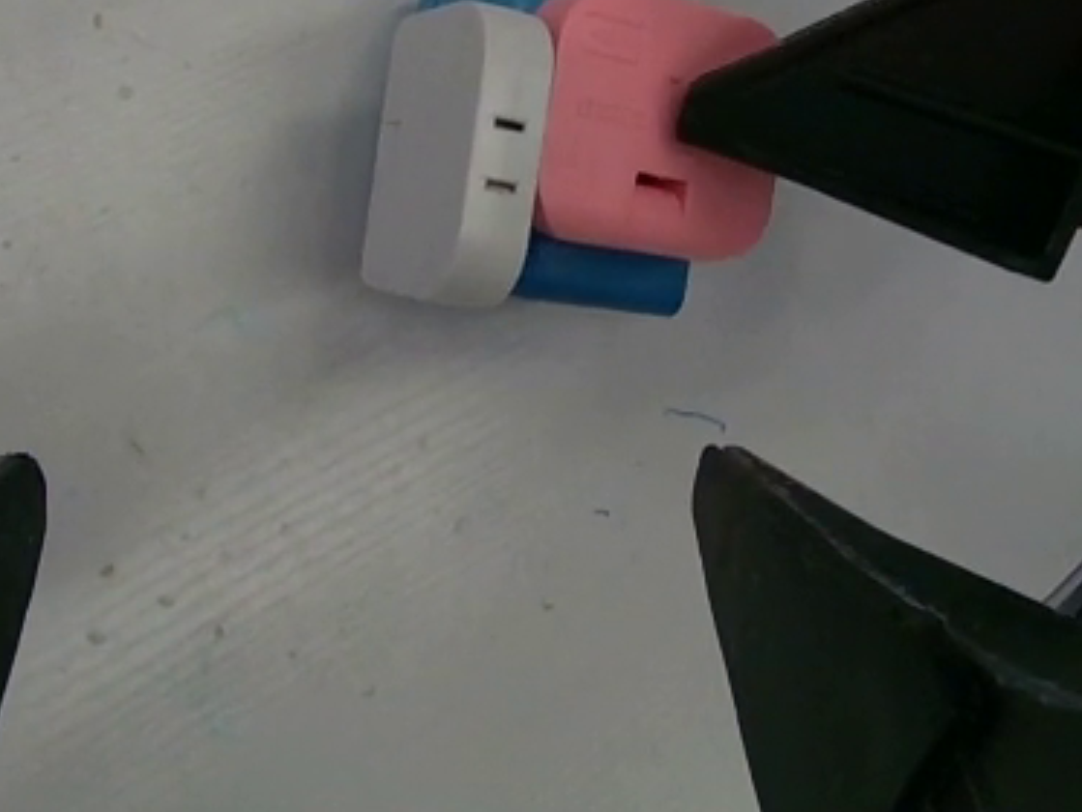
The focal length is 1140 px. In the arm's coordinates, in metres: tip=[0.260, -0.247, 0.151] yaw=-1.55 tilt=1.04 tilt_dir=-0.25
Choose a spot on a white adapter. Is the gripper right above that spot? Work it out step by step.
White adapter: at (468, 62)
Going straight down, the gripper lands at: (151, 453)
Offset right in the picture: about 0.046 m
Offset up in the picture: about 0.080 m
Picture right, in the arm's axes = (cos(yaw), sin(yaw)) = (cos(-1.55), sin(-1.55)) = (0.021, -1.000)
Picture up, in the arm's axes = (-sin(yaw), cos(yaw)) = (1.000, 0.021)
Move = offset right * picture right + offset up * picture up = 0.046 * (0.021, -1.000) + 0.080 * (1.000, 0.021) = (0.081, -0.044) m
New position = tip + move = (0.260, -0.247) + (0.081, -0.044) = (0.341, -0.291) m
Length of the move = sqrt(0.081^2 + (-0.044)^2) = 0.092 m
Lined up (within 0.02 m)? 0.092 >= 0.02, so no
